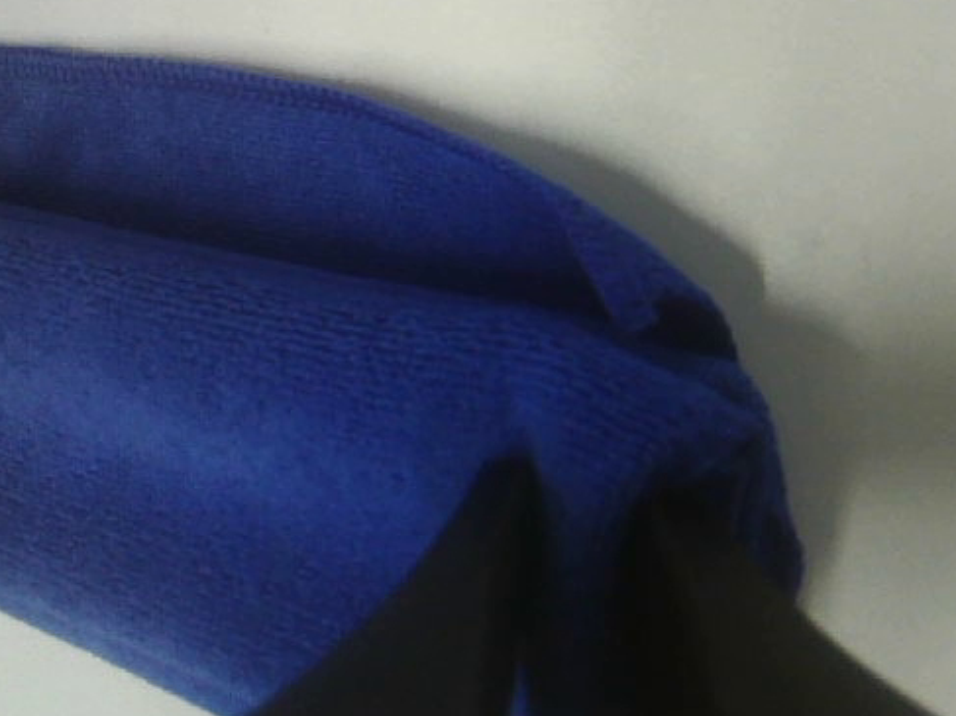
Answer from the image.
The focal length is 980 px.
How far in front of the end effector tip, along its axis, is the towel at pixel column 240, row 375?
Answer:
Close to 23 millimetres.
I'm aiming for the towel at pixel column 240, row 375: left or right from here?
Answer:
The answer is left.
